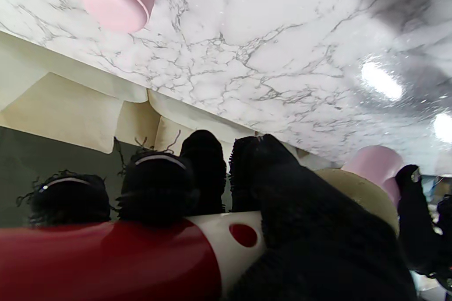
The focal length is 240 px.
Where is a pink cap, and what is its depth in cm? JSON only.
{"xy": [119, 7], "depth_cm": 20.5}
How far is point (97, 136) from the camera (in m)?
0.610
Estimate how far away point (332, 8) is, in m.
0.211
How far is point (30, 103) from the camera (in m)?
0.514
